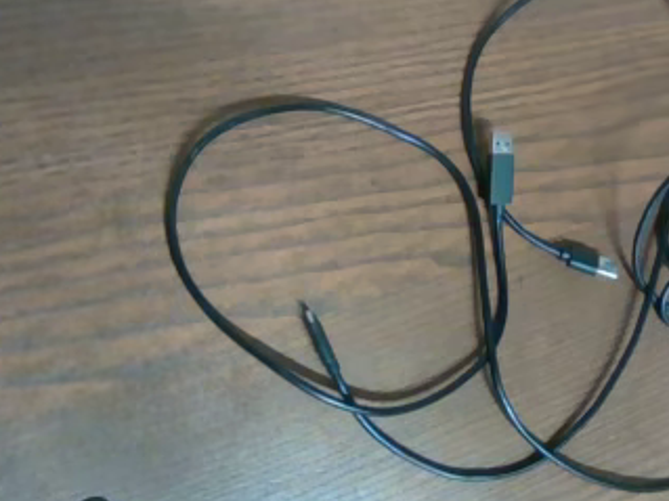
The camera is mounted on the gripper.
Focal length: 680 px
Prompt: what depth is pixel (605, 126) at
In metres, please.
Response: It's about 0.413 m away.

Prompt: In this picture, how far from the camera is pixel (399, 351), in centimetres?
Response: Depth: 35.5 cm.

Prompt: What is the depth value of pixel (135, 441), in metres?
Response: Looks like 0.314 m.

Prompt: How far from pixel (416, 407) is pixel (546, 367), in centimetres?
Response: Approximately 8.4 cm.

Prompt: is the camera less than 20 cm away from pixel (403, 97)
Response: no

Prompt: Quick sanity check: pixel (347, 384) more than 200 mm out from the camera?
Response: yes

